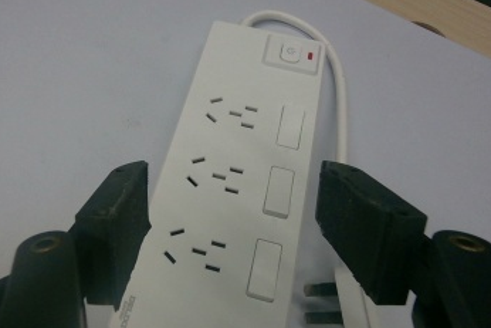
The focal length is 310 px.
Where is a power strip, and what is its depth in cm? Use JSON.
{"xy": [210, 284], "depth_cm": 15.9}
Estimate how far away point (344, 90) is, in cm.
22.3
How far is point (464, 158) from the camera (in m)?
0.214
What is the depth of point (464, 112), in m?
0.227
